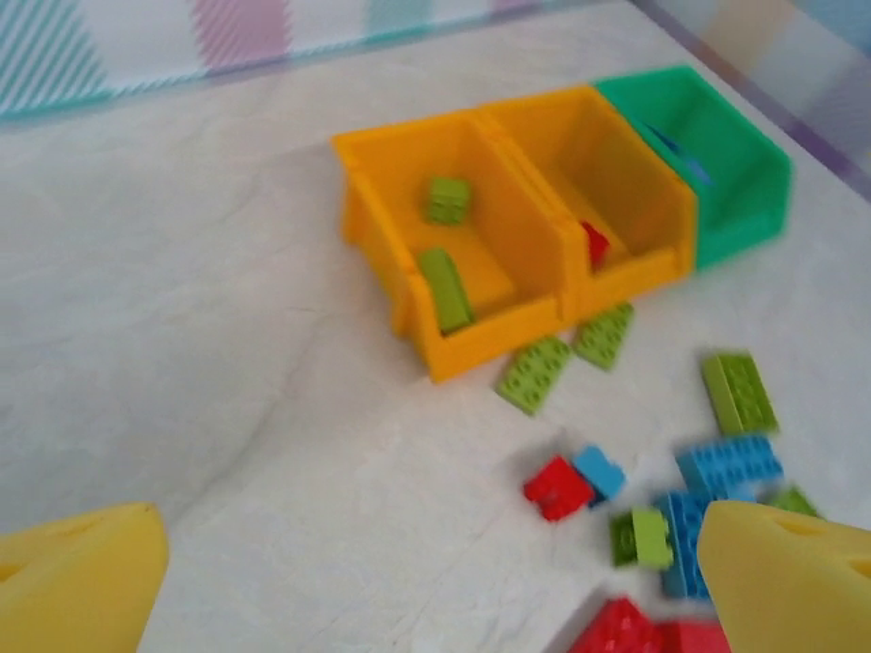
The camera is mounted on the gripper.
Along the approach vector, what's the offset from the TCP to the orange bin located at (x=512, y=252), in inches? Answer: 12.9
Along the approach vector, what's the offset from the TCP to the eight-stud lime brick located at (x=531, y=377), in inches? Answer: 10.2
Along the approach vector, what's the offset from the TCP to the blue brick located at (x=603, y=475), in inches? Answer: 7.4
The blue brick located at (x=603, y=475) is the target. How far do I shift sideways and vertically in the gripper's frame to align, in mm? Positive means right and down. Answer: (108, 153)
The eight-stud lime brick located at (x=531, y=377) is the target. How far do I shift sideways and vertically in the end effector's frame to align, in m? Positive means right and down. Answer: (0.074, 0.126)
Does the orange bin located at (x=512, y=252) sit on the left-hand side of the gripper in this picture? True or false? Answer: false
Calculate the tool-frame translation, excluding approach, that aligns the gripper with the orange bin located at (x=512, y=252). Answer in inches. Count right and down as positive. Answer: (2.6, 2.2)
